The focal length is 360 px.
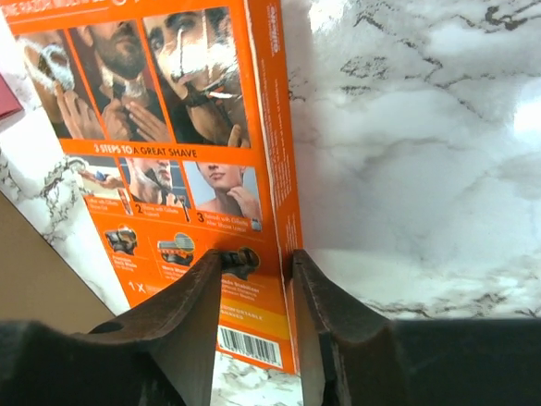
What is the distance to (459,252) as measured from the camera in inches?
5.07

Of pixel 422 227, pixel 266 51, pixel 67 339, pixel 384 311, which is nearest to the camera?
pixel 67 339

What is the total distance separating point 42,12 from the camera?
0.395 ft

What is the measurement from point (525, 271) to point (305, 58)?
0.339ft

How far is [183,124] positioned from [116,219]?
67 mm

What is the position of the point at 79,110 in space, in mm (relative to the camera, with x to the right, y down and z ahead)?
(-73, -35, 137)

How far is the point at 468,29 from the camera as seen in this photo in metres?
0.10

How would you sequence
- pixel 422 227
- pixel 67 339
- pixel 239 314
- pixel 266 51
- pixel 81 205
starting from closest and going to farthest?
pixel 67 339
pixel 239 314
pixel 266 51
pixel 422 227
pixel 81 205

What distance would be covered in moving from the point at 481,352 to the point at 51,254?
288mm

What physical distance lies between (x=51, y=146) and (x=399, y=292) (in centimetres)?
19.3

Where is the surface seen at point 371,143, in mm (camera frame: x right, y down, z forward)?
(34, -20, 123)

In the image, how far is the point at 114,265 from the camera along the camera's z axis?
0.18 metres

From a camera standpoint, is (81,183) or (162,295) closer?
(162,295)

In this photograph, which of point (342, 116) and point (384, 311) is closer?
point (342, 116)

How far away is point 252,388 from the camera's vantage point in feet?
0.18

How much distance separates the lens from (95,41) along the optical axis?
0.387ft

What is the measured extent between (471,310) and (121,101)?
5.98 inches

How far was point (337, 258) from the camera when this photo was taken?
0.15 meters

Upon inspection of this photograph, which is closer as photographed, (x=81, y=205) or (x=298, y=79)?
(x=298, y=79)

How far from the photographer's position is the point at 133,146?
136mm

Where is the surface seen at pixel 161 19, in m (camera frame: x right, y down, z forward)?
(-0.032, -0.053, 0.106)

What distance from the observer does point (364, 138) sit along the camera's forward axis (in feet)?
0.40
